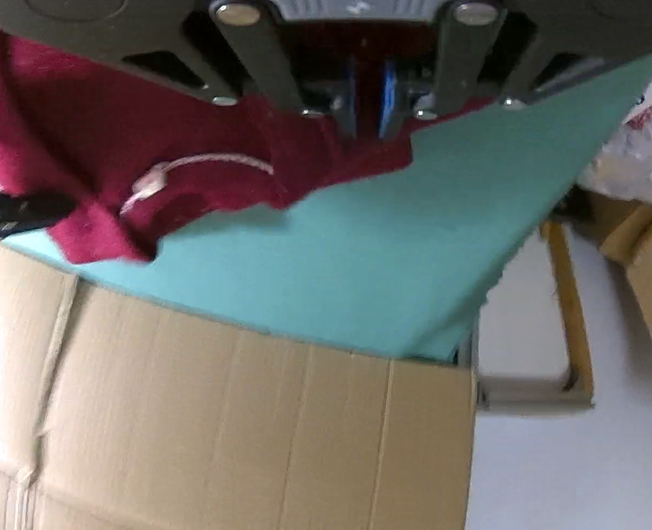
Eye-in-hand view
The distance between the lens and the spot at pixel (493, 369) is 52.7 centimetres.
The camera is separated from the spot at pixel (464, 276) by 29.8 centimetres.
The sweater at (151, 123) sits 17.0 centimetres from the camera.
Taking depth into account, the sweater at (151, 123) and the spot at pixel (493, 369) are 52.0 centimetres apart.
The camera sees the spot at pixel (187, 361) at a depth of 39.7 centimetres.
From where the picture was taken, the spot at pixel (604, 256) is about 67.5 centimetres away.
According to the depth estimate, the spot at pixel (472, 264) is 28.4 centimetres from the camera.
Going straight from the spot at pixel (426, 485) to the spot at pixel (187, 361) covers 28.1 centimetres.
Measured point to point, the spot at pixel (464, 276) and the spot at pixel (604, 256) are 58.1 centimetres apart.
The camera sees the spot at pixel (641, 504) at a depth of 43.9 centimetres.
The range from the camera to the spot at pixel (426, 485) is 38.4 centimetres.
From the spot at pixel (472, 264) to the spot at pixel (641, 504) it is 60.8 centimetres.
